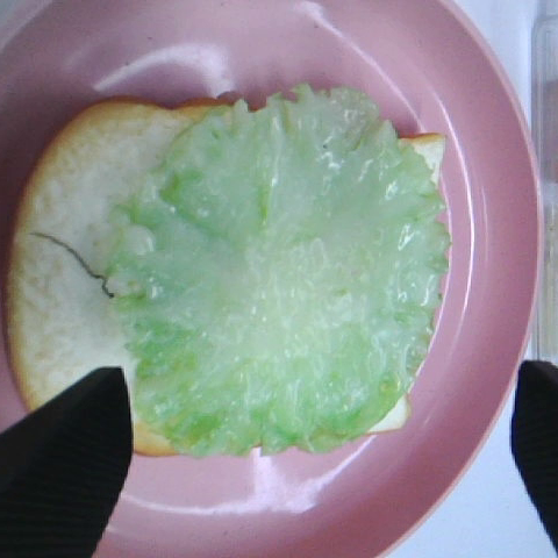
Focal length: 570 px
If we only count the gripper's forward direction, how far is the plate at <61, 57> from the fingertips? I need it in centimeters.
4.6 cm
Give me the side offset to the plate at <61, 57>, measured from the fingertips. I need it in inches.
Left 2.4 in
